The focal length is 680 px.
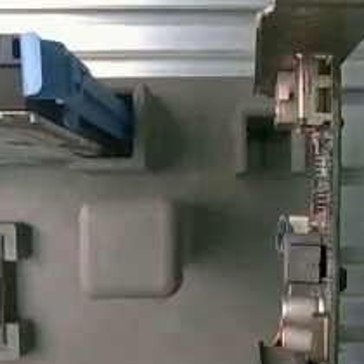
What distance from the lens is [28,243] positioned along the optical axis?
1.127ft

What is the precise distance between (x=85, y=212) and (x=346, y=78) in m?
0.186

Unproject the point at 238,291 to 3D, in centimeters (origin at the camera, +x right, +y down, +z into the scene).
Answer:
(2.8, 5.5, 33.6)

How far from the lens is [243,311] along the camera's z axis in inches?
13.22

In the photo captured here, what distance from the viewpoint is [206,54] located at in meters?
0.347

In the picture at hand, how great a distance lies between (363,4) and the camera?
0.361 ft

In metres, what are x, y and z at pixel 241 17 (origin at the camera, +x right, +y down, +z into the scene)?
(0.031, -0.081, 0.346)

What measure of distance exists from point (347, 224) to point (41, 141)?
0.165 meters

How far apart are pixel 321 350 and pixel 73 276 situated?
0.217 m

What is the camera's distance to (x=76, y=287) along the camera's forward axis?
0.343m

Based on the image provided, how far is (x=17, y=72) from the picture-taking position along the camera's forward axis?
19.3 cm

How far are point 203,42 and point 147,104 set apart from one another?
5.5 centimetres

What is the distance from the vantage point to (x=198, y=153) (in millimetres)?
340

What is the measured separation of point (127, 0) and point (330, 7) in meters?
0.253

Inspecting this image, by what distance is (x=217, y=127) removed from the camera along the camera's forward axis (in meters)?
0.339

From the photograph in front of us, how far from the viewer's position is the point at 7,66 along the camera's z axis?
0.194 meters

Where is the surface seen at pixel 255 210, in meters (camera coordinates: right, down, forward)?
(0.037, 0.014, 0.337)
